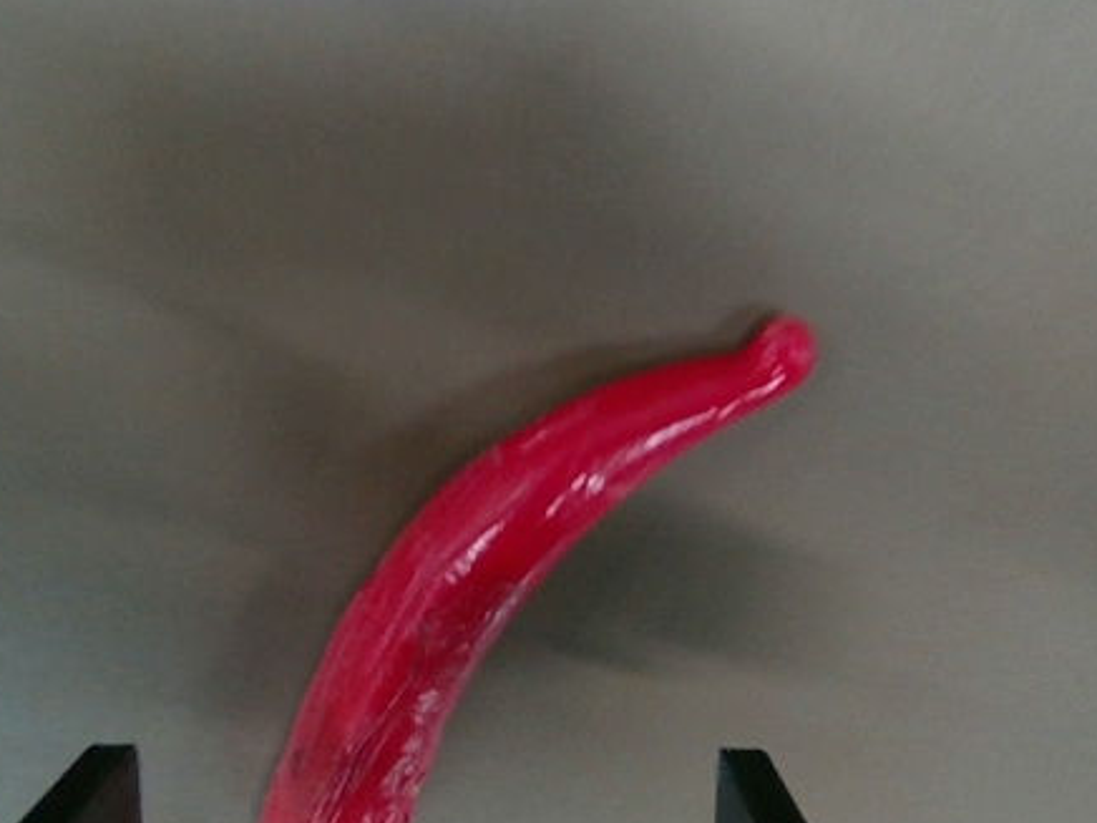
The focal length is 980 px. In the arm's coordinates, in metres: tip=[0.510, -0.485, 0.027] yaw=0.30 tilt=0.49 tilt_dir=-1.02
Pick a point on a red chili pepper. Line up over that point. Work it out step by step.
Red chili pepper: pixel (403, 653)
Where the gripper would land: (430, 755)
Error right in the picture: about -0.003 m
Error up in the picture: about 0.022 m
Picture right, in the arm's axes = (cos(yaw), sin(yaw)) = (cos(0.30), sin(0.30)) = (0.955, 0.296)
Picture up, in the arm's axes = (-sin(yaw), cos(yaw)) = (-0.296, 0.955)
Move = error right * picture right + error up * picture up = -0.003 * (0.955, 0.296) + 0.022 * (-0.296, 0.955) = (-0.009, 0.020) m
New position = tip + move = (0.510, -0.485) + (-0.009, 0.020) = (0.501, -0.465) m
Length of the move = sqrt((-0.009)^2 + 0.020^2) = 0.022 m
Lined up before moving (within 0.02 m)? 0.022 >= 0.02, so no
